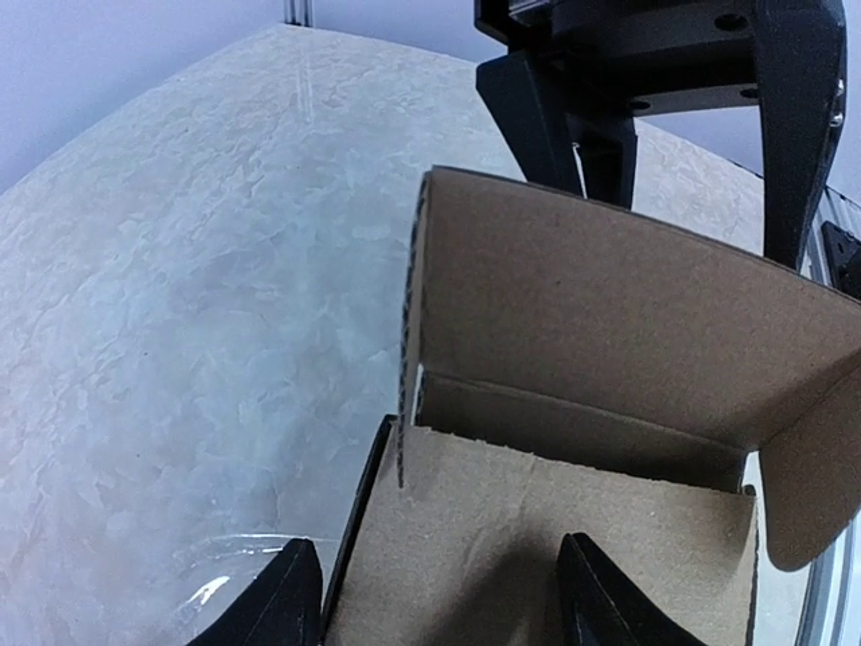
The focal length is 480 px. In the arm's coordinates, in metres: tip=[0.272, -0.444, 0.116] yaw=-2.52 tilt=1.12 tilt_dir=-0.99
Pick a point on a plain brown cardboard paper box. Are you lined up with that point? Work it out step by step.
Plain brown cardboard paper box: at (620, 353)
Where the gripper would land if it went straight down: (437, 560)
Offset right in the picture ≈ 0.041 m
Offset up in the picture ≈ 0.038 m
Picture right, in the arm's axes = (cos(yaw), sin(yaw)) = (cos(-2.52), sin(-2.52)) = (-0.813, -0.582)
Picture up, in the arm's axes = (-sin(yaw), cos(yaw)) = (0.582, -0.813)
Move = offset right × picture right + offset up × picture up = 0.041 × (-0.813, -0.582) + 0.038 × (0.582, -0.813) = (-0.011, -0.055) m
New position = tip + move = (0.272, -0.444) + (-0.011, -0.055) = (0.261, -0.499) m
Distance to move = √((-0.011)² + (-0.055)²) = 0.056 m
Lined up (within 0.02 m)? 0.056 ≥ 0.02, so no
